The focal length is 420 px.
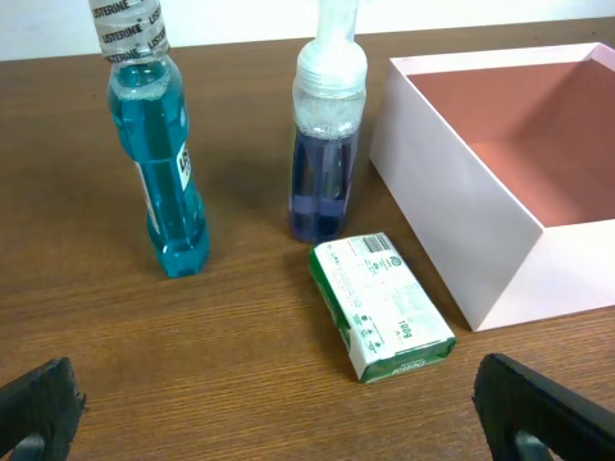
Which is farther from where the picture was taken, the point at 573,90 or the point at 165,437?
the point at 573,90

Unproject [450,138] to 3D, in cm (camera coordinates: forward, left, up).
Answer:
(26.9, -9.0, 5.8)

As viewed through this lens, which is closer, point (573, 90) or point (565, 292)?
point (565, 292)

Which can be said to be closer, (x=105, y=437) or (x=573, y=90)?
(x=105, y=437)

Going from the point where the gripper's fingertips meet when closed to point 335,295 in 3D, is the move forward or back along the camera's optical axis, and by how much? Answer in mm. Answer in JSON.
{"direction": "forward", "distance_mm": 154}

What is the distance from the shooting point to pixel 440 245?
301 millimetres

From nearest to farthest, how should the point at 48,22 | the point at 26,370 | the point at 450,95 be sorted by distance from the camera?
the point at 26,370
the point at 450,95
the point at 48,22

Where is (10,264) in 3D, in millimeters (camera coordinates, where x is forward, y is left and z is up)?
(286, 215, -25)

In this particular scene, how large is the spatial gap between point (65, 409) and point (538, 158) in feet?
1.409

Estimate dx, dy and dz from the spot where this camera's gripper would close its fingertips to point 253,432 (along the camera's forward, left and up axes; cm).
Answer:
(12.4, 2.2, -7.4)

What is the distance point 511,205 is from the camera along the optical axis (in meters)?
0.222

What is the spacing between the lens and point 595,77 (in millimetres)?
370

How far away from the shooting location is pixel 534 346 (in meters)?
0.266

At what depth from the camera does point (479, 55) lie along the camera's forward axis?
0.342 meters

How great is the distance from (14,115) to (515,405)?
1.693ft

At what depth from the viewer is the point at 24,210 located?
1.067ft

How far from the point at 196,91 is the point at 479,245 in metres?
0.362

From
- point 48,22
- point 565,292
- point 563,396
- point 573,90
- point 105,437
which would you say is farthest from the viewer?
point 48,22

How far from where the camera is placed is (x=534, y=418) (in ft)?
0.253

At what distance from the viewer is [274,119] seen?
43.8 centimetres

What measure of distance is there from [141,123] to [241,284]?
0.131 metres

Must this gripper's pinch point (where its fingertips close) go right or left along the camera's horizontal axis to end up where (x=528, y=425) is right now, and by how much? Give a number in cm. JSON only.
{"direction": "right", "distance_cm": 4.8}

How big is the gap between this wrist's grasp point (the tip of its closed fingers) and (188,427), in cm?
15.3

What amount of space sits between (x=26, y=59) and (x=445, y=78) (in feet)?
1.721

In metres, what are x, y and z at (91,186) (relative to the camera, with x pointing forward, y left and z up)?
(0.350, 0.188, 0.038)

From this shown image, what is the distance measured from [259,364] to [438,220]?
15.7 cm

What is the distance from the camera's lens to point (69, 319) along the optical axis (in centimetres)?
25.8
